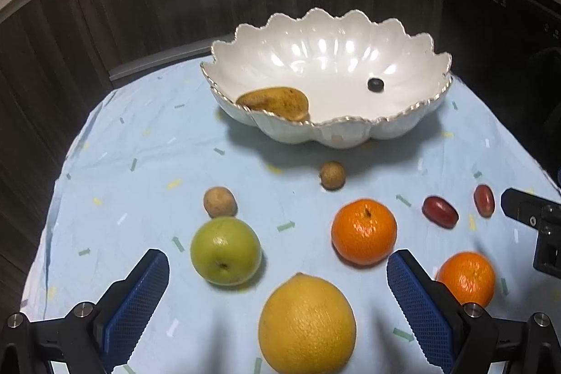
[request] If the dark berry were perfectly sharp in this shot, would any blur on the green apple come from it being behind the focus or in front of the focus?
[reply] In front of the focus
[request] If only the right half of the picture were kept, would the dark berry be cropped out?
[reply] No
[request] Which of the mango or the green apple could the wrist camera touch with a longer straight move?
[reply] The mango
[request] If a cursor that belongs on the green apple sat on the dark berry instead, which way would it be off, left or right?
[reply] Right
